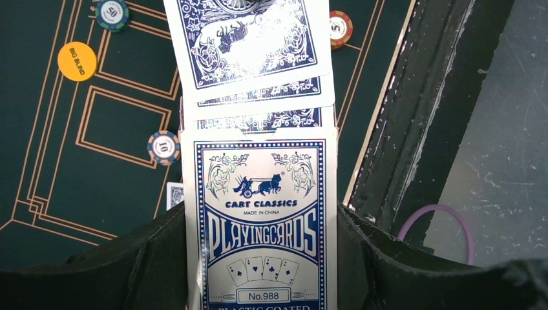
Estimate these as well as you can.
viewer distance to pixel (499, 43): 0.342 metres
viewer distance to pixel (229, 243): 0.086 metres
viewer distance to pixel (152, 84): 0.348 metres
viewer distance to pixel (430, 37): 0.344 metres
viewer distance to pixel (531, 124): 0.351 metres
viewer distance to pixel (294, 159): 0.114 metres
